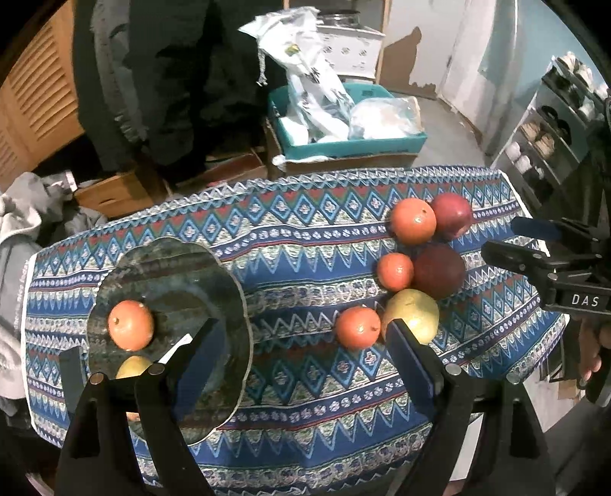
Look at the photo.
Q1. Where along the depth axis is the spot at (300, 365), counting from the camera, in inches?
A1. Estimated at 8.6 in.

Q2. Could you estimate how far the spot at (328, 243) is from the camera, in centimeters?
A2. 30.4 cm.

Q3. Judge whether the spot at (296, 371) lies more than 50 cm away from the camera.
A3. No.

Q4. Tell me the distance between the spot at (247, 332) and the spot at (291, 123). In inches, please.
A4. roughly 18.9 in

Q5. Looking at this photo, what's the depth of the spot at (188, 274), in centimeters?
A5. Depth: 26.8 cm.

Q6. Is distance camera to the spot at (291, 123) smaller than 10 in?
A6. No.

